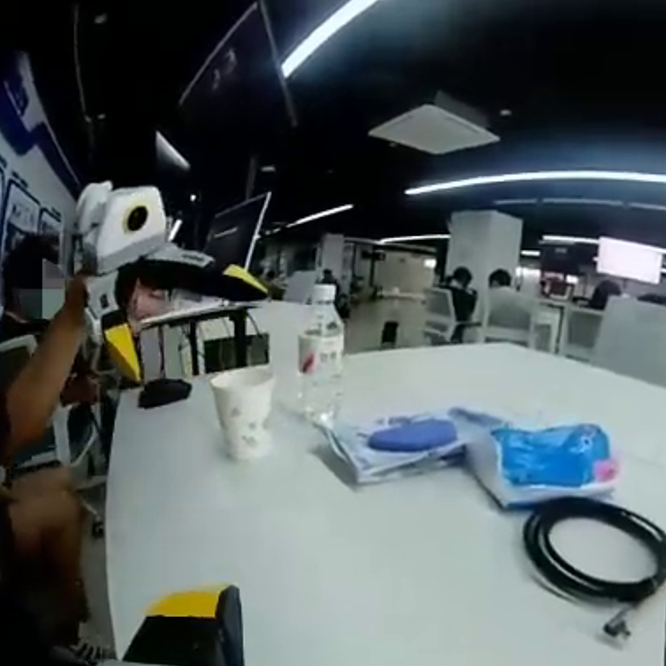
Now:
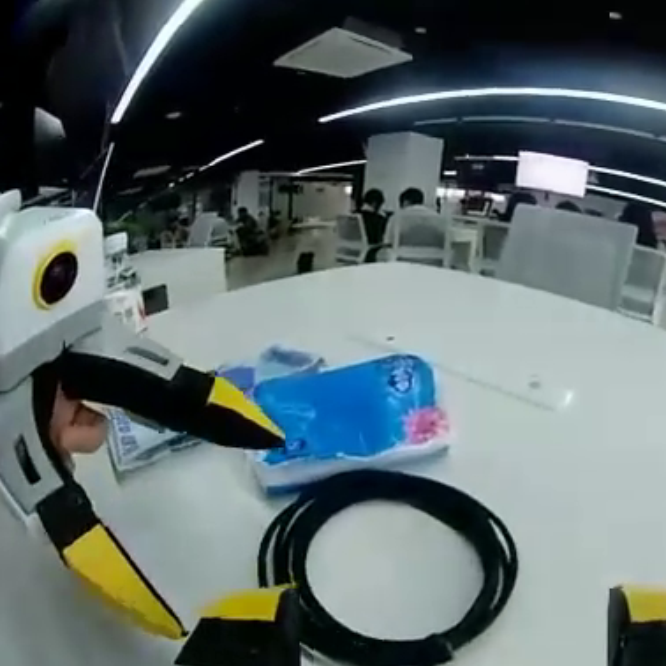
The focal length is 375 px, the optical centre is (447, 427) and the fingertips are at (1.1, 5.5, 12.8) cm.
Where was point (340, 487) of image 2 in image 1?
[560, 505]
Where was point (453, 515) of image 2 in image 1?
[632, 527]
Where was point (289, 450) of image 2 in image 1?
[520, 479]
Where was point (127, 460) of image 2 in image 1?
[365, 475]
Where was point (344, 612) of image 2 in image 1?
[583, 574]
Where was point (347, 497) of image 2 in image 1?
[563, 513]
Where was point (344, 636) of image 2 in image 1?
[586, 582]
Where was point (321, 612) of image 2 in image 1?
[578, 568]
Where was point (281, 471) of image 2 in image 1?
[517, 493]
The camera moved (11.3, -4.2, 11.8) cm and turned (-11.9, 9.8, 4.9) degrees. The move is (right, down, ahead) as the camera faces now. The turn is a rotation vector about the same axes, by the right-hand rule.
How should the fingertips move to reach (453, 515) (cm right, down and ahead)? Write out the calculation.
In image 1: (632, 527)
Lens distortion: too large to triangulate
Depth by eye ≈ 22.2 cm
Right of the camera = (x − centre x) × depth / focal length = (453 − 447) × 22.2 / 375 = 0.4 cm
Down from the camera = (y − centre y) × depth / focal length = (515 − 427) × 22.2 / 375 = 5.2 cm
From the fingertips = (right, down, depth) − fingertips = (0.4, 5.2, 22.2) − (1.1, 5.5, 12.8) = (-0.7, -0.3, 9.4) cm
Between the fingers? no
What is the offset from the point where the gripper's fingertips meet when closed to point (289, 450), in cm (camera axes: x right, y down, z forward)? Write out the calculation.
In image 1: (520, 479)
Lens distortion: too large to triangulate
Depth by eye ≈ 22.3 cm
Right of the camera ≈ -10.0 cm
Down from the camera ≈ 1.4 cm
From the fingertips = (right, down, depth) − fingertips = (-10.0, 1.4, 22.3) − (1.1, 5.5, 12.8) = (-11.1, -4.1, 9.5) cm
Between the fingers? no
